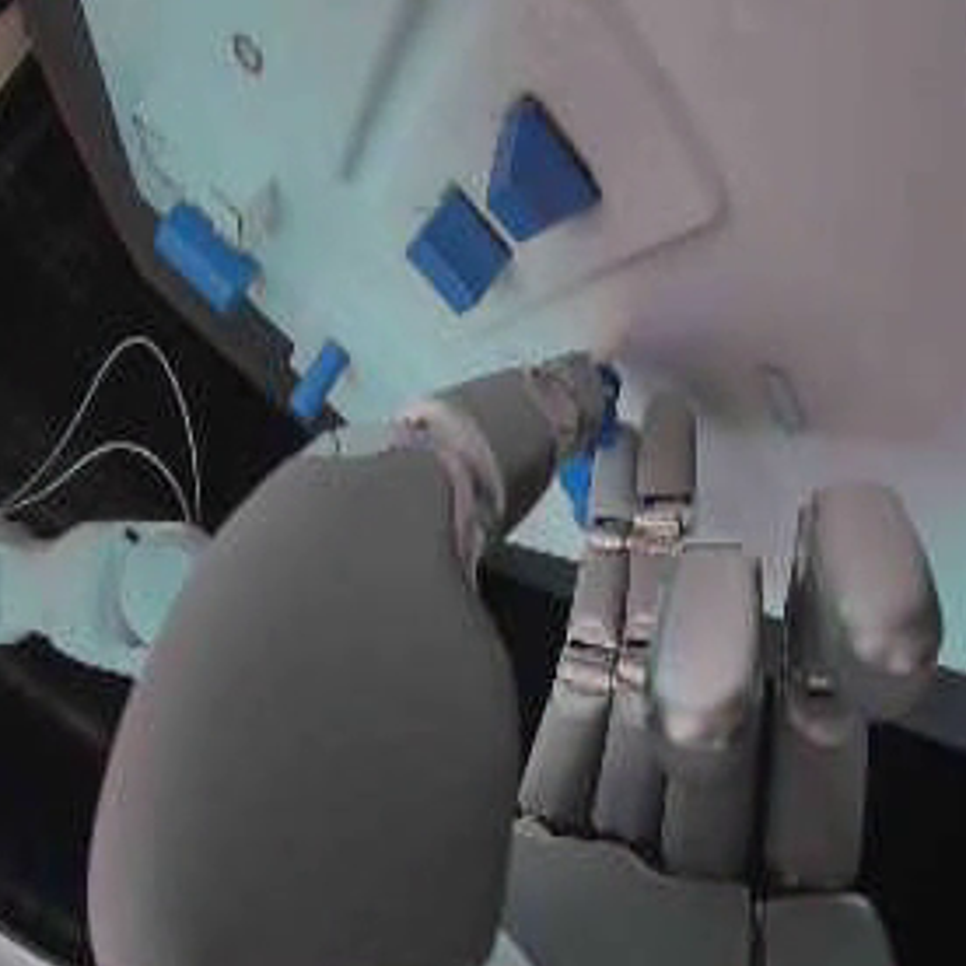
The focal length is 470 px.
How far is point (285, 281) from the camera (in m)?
0.242
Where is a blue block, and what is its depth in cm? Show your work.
Position in the image: (540, 180)
Edge pixels: (500, 134), (562, 223)
Size in the image = sqrt((562 - 500)**2 + (223 - 134)**2) = 108 px
Physical size ~ 1.9 cm
Depth = focal length * physical size / size in the image = 470 * 1.9 / 108 = 8.3 cm
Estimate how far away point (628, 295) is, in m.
0.118
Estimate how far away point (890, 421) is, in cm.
9.1
